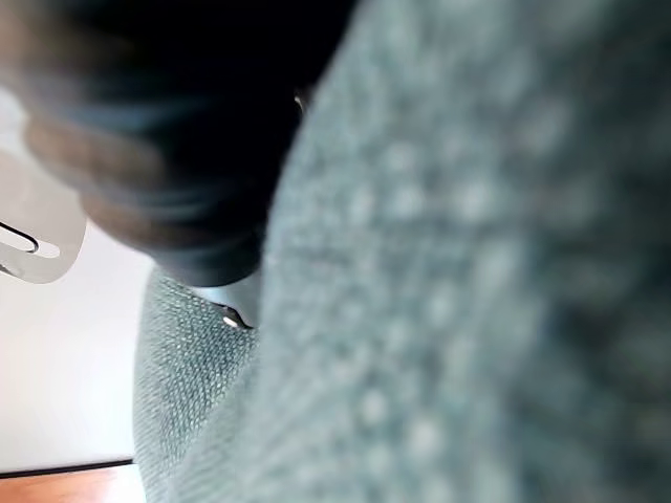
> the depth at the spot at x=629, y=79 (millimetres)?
The spot at x=629, y=79 sits about 31 mm away.
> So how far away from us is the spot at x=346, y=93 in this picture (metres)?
Its depth is about 0.050 m.
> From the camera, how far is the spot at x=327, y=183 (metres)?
Approximately 0.060 m.
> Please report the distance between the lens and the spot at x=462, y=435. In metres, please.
Approximately 0.037 m.
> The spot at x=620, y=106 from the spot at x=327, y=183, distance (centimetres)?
4.0 cm
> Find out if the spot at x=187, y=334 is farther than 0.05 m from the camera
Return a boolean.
true
